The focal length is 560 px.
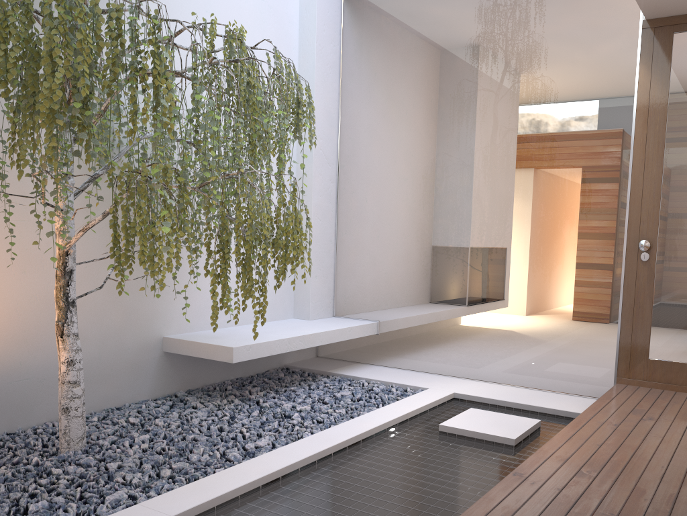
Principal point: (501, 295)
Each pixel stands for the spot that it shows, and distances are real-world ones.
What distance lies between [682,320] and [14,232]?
13.0 ft

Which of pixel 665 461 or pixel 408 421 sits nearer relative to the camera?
pixel 665 461

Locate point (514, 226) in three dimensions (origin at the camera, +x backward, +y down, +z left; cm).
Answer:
(-426, -52, -9)

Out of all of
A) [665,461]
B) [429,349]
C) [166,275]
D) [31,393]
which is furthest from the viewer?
[429,349]

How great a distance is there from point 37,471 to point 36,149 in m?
1.55

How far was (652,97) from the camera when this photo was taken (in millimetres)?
3766

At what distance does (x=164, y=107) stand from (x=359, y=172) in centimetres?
273

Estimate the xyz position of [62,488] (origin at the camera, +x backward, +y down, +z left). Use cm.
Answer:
(-245, 83, 189)

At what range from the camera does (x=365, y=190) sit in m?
4.84

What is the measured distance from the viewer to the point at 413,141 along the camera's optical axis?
460 cm

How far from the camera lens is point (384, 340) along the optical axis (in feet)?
15.9

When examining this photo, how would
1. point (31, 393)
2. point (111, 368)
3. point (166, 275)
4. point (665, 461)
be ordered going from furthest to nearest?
point (166, 275) > point (111, 368) > point (31, 393) > point (665, 461)

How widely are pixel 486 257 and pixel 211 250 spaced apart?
2.12 m

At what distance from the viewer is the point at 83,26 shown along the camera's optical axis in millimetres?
1832

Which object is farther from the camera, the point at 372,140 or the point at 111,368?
the point at 372,140

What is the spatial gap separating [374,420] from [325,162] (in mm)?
2470

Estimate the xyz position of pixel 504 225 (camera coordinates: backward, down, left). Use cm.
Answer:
(-429, -54, -1)

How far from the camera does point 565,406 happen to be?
386 cm

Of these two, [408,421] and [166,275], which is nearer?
[408,421]

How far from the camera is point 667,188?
3768 mm

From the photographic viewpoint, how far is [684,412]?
3330 millimetres

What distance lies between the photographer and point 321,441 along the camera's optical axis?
304cm

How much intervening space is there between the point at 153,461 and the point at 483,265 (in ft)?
8.11
